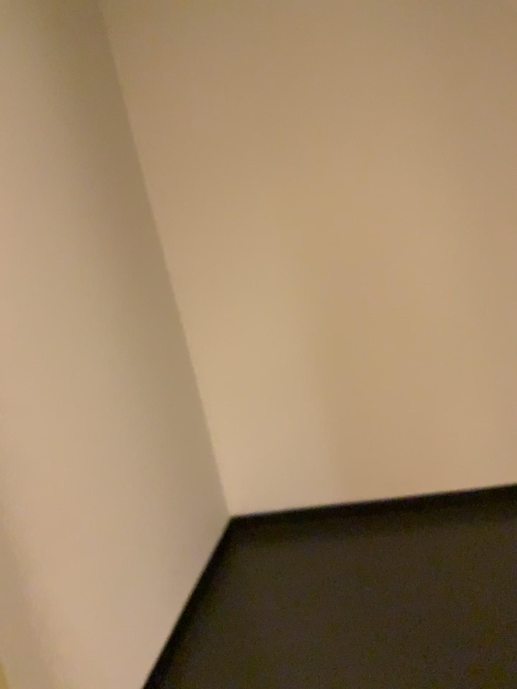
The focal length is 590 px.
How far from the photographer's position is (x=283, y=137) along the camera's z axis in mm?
2941

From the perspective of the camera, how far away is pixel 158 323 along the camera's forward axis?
297cm

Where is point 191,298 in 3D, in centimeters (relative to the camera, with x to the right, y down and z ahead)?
(-36, -21, 319)

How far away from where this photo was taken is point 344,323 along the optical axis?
3.05m

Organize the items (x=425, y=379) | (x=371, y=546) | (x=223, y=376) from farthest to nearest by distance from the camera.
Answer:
1. (x=223, y=376)
2. (x=425, y=379)
3. (x=371, y=546)

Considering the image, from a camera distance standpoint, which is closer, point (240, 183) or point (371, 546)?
point (371, 546)

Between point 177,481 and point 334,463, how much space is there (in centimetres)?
88

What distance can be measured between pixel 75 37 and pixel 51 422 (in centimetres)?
180

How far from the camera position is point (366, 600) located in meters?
2.44

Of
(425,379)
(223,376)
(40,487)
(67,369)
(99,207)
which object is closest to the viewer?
(40,487)

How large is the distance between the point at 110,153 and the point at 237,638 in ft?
7.33

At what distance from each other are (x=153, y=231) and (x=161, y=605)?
1819 millimetres

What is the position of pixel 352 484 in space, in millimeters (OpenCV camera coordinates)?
(524, 809, 3215)

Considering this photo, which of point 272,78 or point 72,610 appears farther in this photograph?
point 272,78

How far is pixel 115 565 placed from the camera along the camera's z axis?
2.12 meters

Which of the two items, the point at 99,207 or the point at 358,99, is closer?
the point at 99,207

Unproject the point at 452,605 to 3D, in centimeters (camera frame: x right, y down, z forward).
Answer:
(76, 105, 229)

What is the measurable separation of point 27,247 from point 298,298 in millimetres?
1484

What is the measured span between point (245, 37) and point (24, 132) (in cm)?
134

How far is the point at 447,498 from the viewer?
10.2 ft

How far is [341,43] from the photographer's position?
281 centimetres

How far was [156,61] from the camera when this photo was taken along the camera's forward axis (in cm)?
300

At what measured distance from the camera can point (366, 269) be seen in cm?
298
